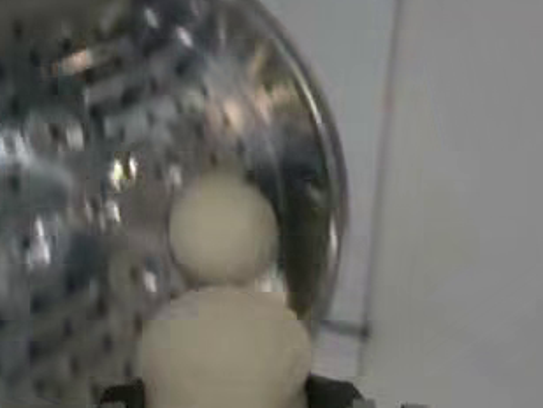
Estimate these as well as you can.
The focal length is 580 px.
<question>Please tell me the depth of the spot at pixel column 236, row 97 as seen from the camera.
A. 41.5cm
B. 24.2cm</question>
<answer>A. 41.5cm</answer>
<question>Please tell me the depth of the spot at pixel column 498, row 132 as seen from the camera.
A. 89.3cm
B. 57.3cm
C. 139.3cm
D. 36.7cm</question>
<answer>B. 57.3cm</answer>
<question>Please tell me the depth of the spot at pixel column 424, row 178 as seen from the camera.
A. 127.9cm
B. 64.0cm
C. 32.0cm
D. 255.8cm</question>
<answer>B. 64.0cm</answer>
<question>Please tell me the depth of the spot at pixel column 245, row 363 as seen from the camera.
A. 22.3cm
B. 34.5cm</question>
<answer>A. 22.3cm</answer>
